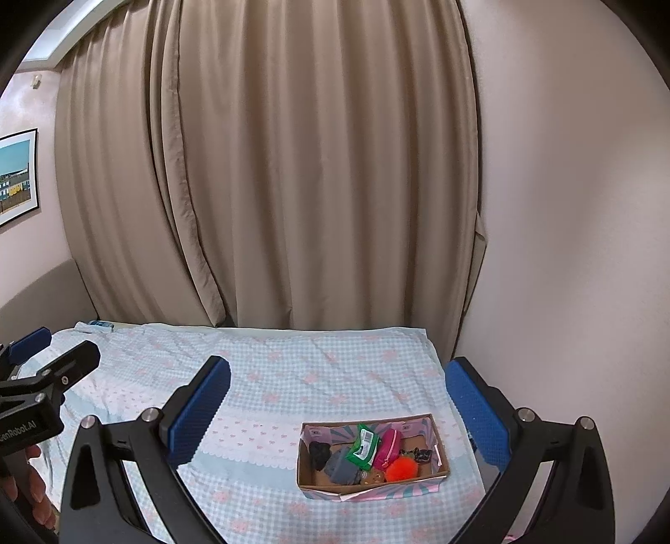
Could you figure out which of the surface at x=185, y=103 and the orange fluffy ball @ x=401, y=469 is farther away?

surface at x=185, y=103

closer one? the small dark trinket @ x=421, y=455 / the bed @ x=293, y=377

small dark trinket

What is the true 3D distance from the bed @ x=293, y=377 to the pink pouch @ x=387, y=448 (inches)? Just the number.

16.1

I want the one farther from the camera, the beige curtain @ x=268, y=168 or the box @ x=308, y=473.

beige curtain

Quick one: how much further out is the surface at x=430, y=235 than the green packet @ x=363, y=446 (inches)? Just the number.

16.1

